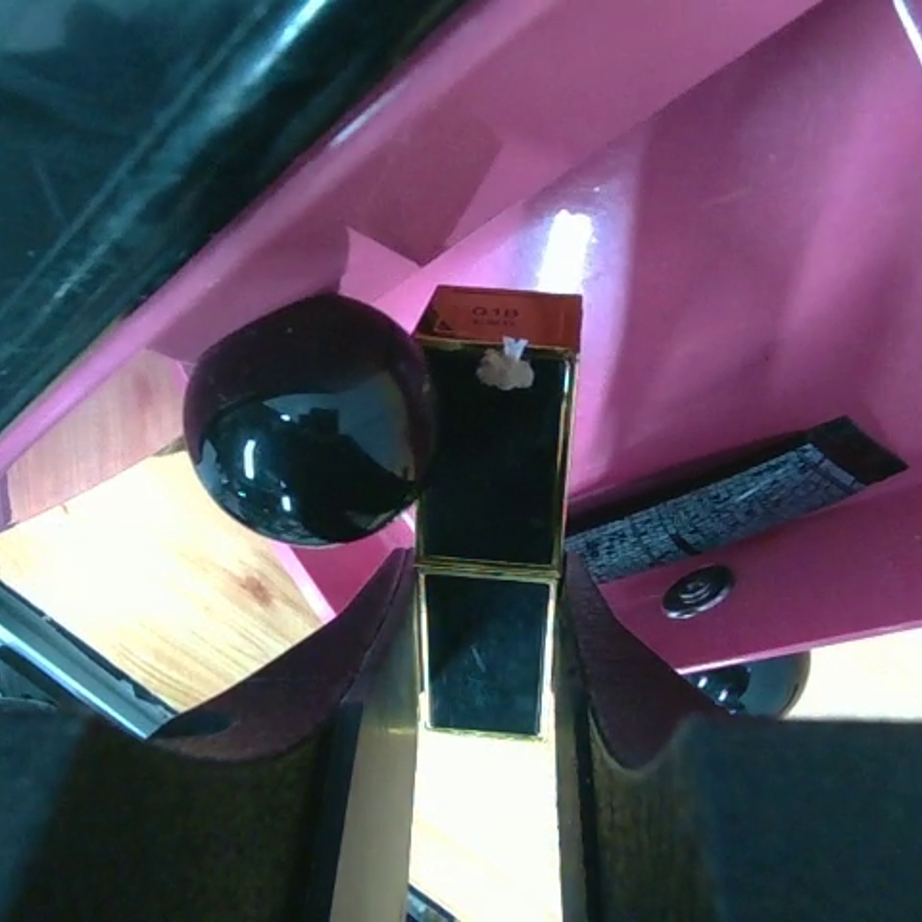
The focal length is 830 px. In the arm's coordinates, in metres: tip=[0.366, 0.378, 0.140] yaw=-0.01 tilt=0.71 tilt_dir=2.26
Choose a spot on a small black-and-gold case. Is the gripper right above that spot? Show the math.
Small black-and-gold case: at (490, 504)
Where the gripper would land: (687, 409)
Gap right in the picture ≈ 0.013 m (as if seen from straight overhead; perspective puts the point's pixel left of the landing spot)
Gap up in the picture ≈ 0.022 m (as if seen from straight overhead; perspective puts the point's pixel below the landing spot)
Picture right, in the arm's axes = (cos(yaw), sin(yaw)) = (cos(-0.01), sin(-0.01)) = (1.000, -0.010)
Picture up, in the arm's axes = (-sin(yaw), cos(yaw)) = (0.010, 1.000)
Move = gap right * picture right + gap up * picture up = 0.013 * (1.000, -0.010) + 0.022 * (0.010, 1.000) = (0.013, 0.022) m
New position = tip + move = (0.366, 0.378) + (0.013, 0.022) = (0.379, 0.400) m
Distance to move = sqrt(0.013^2 + 0.022^2) = 0.026 m
Lined up (within 0.02 m)? 0.026 >= 0.02, so no
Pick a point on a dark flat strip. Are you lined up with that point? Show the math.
Dark flat strip: at (725, 504)
Where the gripper would land: (687, 409)
Gap right in the picture ≈ 0.035 m
Gap up in the picture ≈ 0.008 m (as if seen from straight overhead; perspective puts the point's pixel below the landing spot)
Picture right, in the arm's axes = (cos(yaw), sin(yaw)) = (cos(-0.01), sin(-0.01)) = (1.000, -0.010)
Picture up, in the arm's axes = (-sin(yaw), cos(yaw)) = (0.010, 1.000)
Move = gap right * picture right + gap up * picture up = 0.035 * (1.000, -0.010) + 0.008 * (0.010, 1.000) = (0.035, 0.008) m
New position = tip + move = (0.366, 0.378) + (0.035, 0.008) = (0.401, 0.386) m
Distance to move = sqrt(0.035^2 + 0.008^2) = 0.036 m
Lined up (within 0.02 m)? 0.036 >= 0.02, so no
